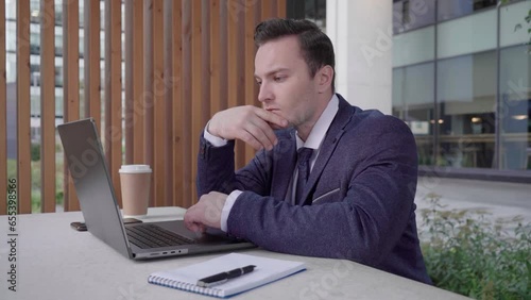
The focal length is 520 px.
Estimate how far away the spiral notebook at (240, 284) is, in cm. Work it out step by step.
Edge pixels: (147, 281), (306, 267)
True span across the line of sight ~ 26.3 cm
Span in the image = sqrt((306 - 147)**2 + (281 - 267)**2) = 160 px
Distance = focal length * true span / span in the image = 520 * 26.3 / 160 = 85.5 cm
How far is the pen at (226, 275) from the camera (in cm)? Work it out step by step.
Edge pixels: (196, 285), (255, 267)
True span across the line of sight ~ 9.6 cm
Span in the image = sqrt((255 - 196)**2 + (285 - 267)**2) = 62 px
Distance = focal length * true span / span in the image = 520 * 9.6 / 62 = 80.5 cm
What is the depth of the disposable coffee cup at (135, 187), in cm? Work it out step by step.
Edge pixels: (135, 164), (135, 216)
True span across the line of sight ~ 16.8 cm
Span in the image = 216 - 164 = 52 px
Distance = focal length * true span / span in the image = 520 * 16.8 / 52 = 168.0 cm
